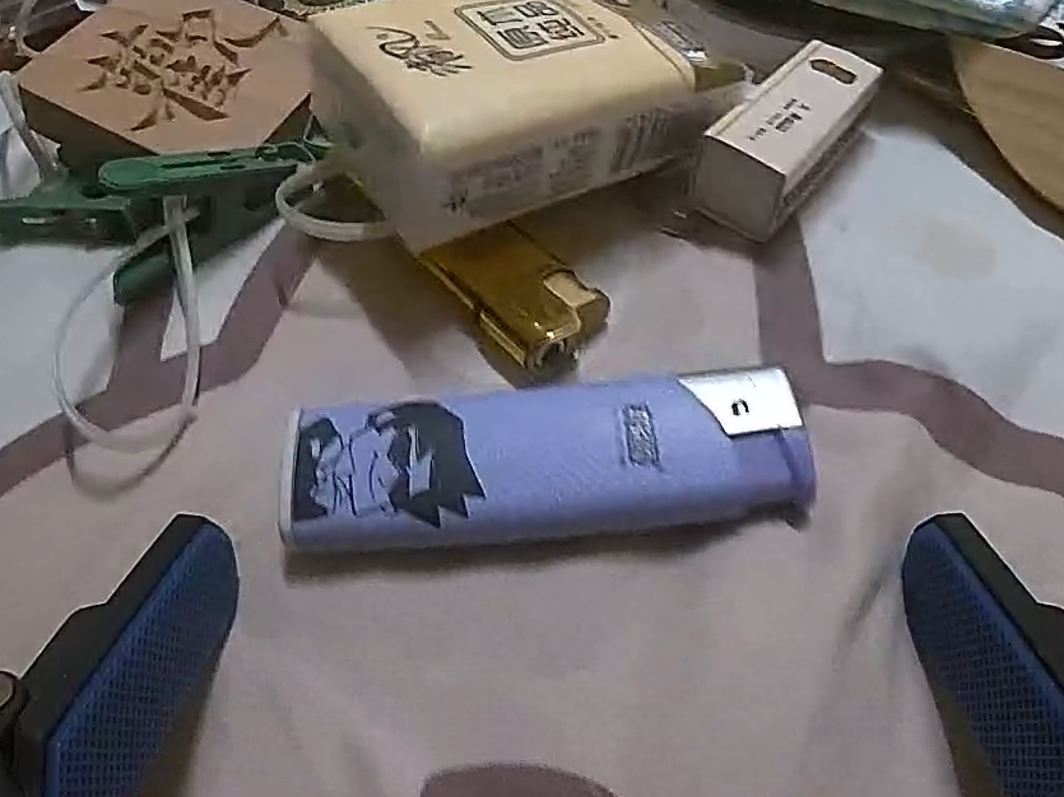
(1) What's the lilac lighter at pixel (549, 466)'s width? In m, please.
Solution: 0.023
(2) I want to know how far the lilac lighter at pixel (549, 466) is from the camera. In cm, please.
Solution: 10.9
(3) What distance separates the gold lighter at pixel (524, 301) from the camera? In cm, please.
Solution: 13.6
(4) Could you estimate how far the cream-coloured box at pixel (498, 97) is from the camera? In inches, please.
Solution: 5.1
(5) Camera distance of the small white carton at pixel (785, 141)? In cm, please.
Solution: 14.9
